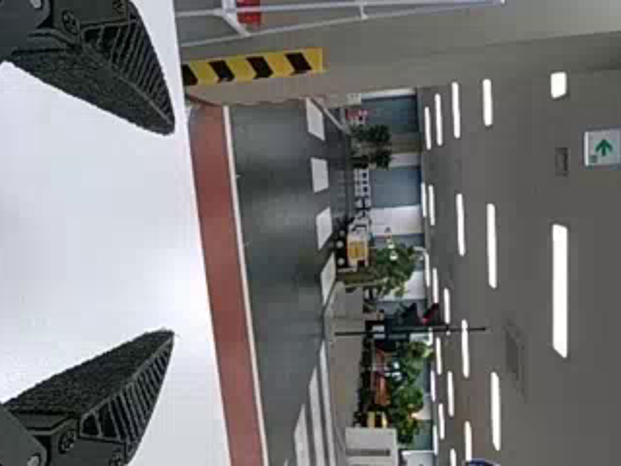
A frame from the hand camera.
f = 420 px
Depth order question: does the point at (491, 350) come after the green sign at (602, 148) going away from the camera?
Yes.

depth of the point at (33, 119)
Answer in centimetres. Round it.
30 centimetres from the camera.

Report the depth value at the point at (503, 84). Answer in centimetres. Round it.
527 centimetres from the camera.

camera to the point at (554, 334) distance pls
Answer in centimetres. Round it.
I'd estimate 395 centimetres.

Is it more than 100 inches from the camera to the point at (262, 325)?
Yes.

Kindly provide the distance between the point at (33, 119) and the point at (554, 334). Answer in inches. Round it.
181 inches or so.

